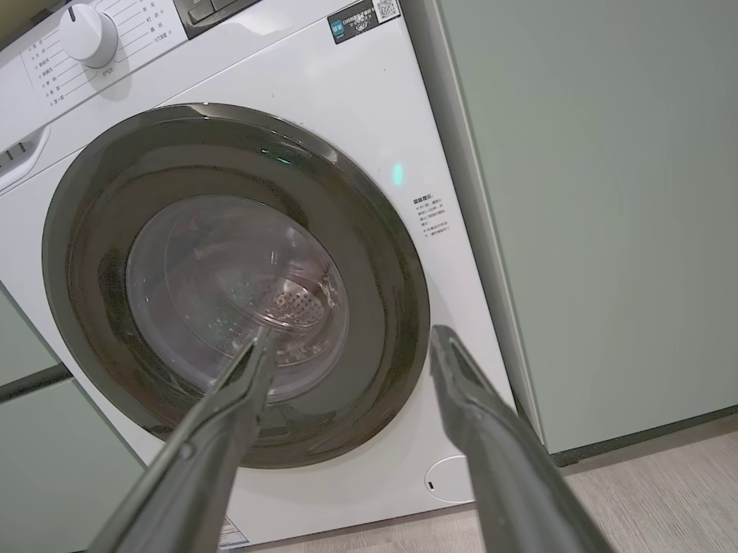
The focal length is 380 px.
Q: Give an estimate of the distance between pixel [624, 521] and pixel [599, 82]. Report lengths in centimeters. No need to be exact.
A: Around 59 cm, point to point.
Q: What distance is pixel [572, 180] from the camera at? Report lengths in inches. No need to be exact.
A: Maybe 17 in.
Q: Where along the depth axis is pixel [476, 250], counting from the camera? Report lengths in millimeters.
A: Maybe 475 mm.
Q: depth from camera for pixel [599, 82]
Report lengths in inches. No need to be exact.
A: Approximately 16 in.
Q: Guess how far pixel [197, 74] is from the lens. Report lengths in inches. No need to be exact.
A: Looks like 15 in.
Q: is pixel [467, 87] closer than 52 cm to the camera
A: yes
